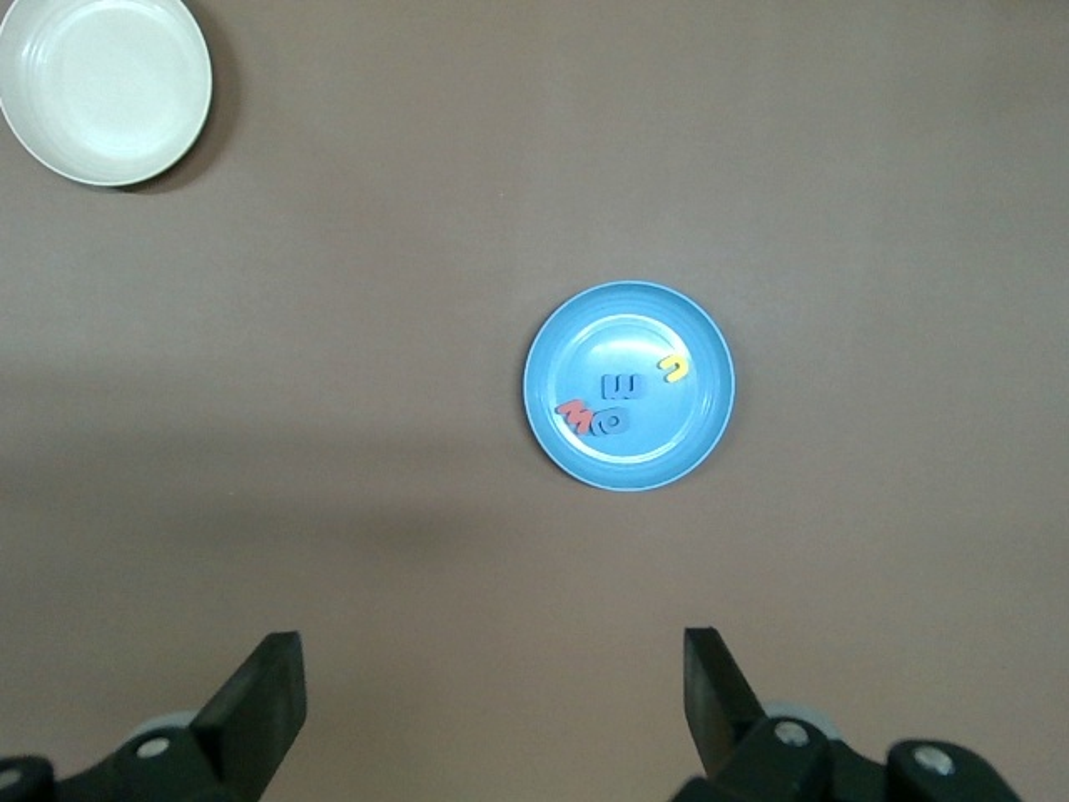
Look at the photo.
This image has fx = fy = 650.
Query: Can you estimate how wide the blue plate at (628, 376) actually is? [centimetres]
Result: 19.7
Query: Depth estimate for the blue plate at (628, 376), please. [centimetres]
Result: 62.1
